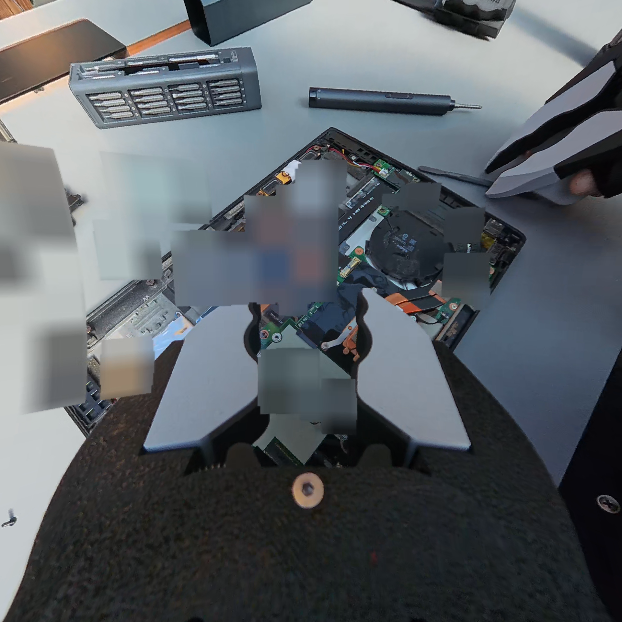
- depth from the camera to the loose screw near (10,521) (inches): 5.9
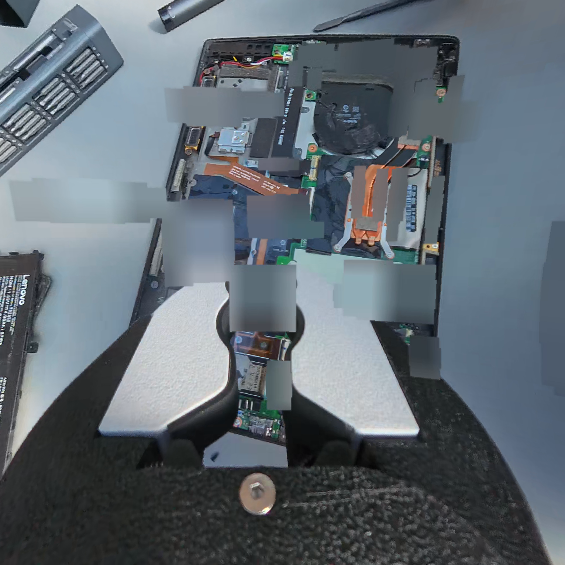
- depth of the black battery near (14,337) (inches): 8.4
